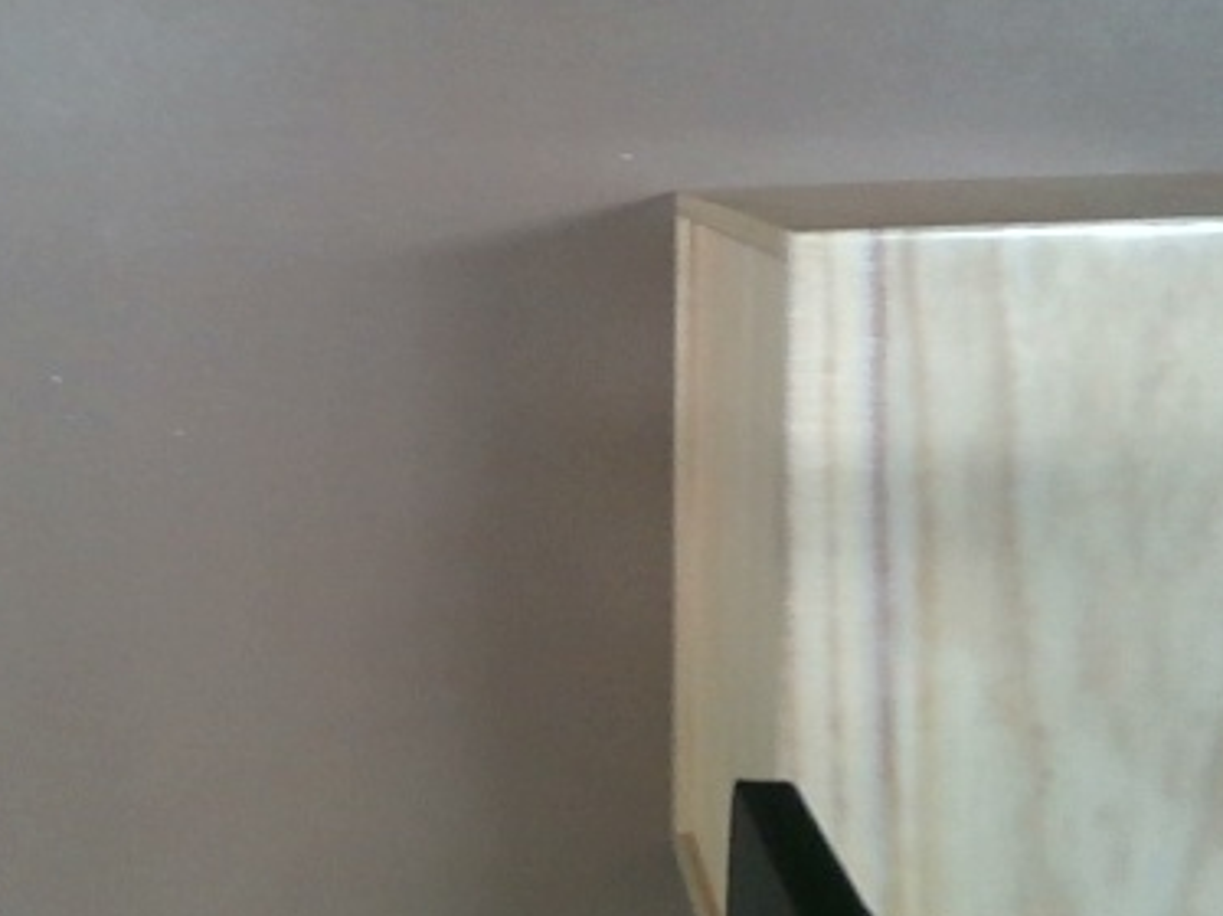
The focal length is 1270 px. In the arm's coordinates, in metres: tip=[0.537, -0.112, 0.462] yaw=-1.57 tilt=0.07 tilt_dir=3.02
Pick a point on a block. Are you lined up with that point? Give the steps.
Block: pixel (1077, 475)
Where the gripper would land: (426, 349)
Gap right in the image ≈ 0.220 m
Gap up in the image ≈ -0.015 m
Image right, in the arm's axes = (cos(yaw), sin(yaw)) = (cos(-1.57), sin(-1.57)) = (0.001, -1.000)
Image up, in the arm's axes = (-sin(yaw), cos(yaw)) = (1.000, 0.001)
Move = gap right × image right + gap up × image up = 0.220 × (0.001, -1.000) + (-0.015) × (1.000, 0.001) = (-0.015, -0.220) m
Goal = tip + move = (0.537, -0.112) + (-0.015, -0.220) = (0.522, -0.332) m
Length of the move = √((-0.015)² + (-0.220)²) = 0.221 m
Lined up (within 0.02 m)? 0.221 ≥ 0.02, so no
